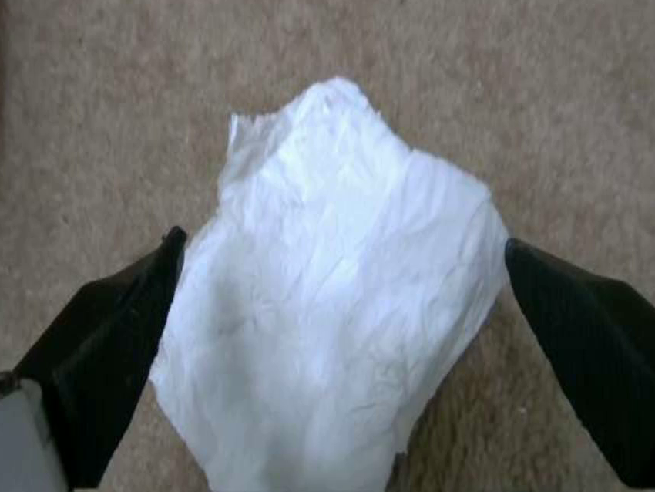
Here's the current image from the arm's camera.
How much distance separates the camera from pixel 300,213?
14.3 cm

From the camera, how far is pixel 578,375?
9.2 cm

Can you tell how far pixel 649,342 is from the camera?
7.7 cm

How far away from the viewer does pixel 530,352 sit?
16.0 cm

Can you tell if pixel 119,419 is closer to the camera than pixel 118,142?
yes

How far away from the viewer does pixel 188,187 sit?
17.3 cm

